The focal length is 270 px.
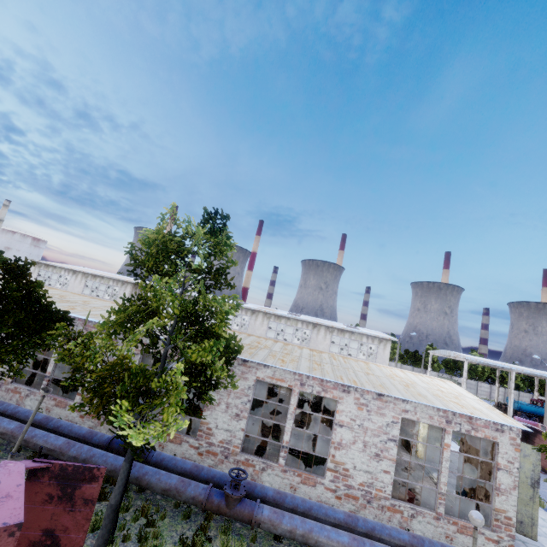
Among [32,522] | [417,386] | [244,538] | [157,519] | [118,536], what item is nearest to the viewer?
[32,522]

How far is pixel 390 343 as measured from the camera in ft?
107

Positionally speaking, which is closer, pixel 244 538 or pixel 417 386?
pixel 244 538

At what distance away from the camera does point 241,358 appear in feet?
40.4

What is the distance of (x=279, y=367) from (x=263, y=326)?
75.6ft

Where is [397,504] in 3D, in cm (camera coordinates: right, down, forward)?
(485, 908, 1074)

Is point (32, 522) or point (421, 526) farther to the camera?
point (421, 526)

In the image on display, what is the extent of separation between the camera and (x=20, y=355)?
9773 mm

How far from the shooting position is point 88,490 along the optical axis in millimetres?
5734

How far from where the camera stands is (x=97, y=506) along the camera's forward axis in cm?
876

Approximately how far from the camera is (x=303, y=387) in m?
12.0

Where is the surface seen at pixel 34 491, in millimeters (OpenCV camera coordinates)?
(-4831, 4416, 5531)

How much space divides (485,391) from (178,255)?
85.1m

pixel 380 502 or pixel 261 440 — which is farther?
pixel 261 440

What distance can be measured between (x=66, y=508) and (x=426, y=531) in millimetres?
12303

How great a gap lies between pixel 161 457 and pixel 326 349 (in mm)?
25830

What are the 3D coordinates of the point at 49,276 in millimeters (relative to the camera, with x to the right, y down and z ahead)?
(-35555, 474, 43344)

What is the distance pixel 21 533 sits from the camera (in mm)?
5406

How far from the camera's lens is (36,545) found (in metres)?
5.43

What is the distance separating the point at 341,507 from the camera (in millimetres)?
10945

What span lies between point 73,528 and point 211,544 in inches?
182

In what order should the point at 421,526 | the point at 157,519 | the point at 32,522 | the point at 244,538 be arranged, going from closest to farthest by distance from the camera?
the point at 32,522, the point at 244,538, the point at 157,519, the point at 421,526

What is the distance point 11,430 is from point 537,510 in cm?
2189
